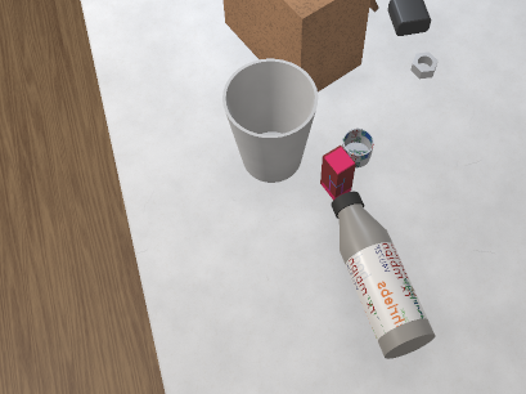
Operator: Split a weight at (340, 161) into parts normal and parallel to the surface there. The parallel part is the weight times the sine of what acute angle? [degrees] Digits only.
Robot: 1
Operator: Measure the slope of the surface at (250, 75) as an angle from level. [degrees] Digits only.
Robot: 83
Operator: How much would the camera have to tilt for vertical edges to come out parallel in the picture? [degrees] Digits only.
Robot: 63
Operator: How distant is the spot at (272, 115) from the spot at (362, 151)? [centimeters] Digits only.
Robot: 10
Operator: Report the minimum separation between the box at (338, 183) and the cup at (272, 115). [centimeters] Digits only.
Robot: 2
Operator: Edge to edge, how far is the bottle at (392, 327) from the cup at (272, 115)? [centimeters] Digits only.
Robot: 6
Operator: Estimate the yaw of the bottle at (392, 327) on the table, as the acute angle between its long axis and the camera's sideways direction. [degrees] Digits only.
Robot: 71
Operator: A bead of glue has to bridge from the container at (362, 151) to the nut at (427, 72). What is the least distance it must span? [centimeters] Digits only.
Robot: 11
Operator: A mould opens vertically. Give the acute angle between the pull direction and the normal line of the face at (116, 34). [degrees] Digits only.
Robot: 0
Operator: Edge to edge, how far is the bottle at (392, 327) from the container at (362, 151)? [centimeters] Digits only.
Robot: 4
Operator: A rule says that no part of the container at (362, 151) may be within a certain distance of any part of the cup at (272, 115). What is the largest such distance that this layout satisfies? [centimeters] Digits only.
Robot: 4
